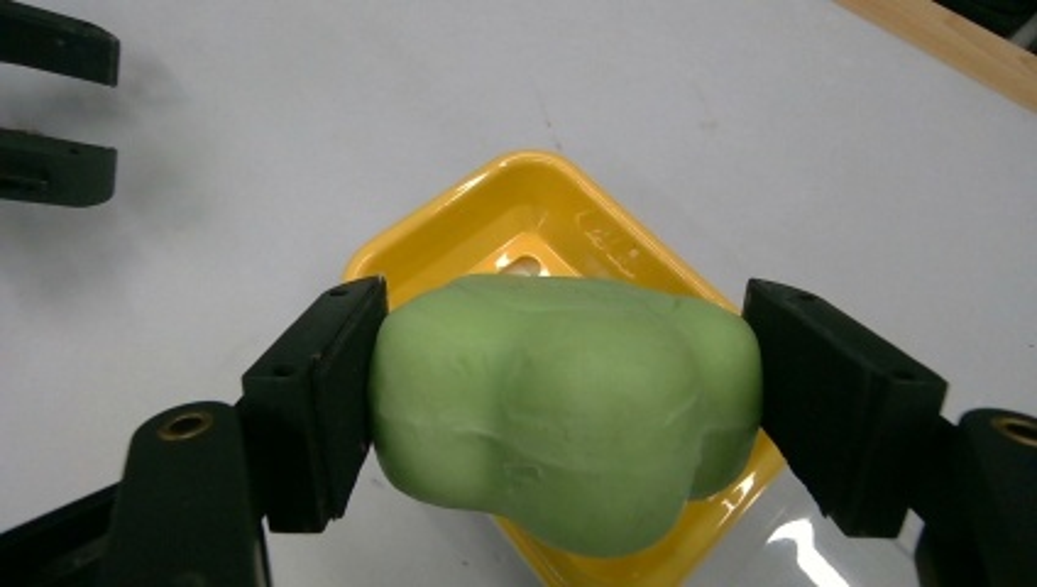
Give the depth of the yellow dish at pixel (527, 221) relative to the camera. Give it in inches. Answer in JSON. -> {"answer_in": 7.8}
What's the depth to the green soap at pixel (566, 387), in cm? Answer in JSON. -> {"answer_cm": 6.8}
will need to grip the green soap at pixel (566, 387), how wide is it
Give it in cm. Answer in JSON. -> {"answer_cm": 3.9}
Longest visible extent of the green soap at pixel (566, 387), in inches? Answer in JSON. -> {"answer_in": 2.4}
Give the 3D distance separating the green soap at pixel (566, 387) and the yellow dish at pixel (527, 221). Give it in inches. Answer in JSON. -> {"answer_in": 5.4}
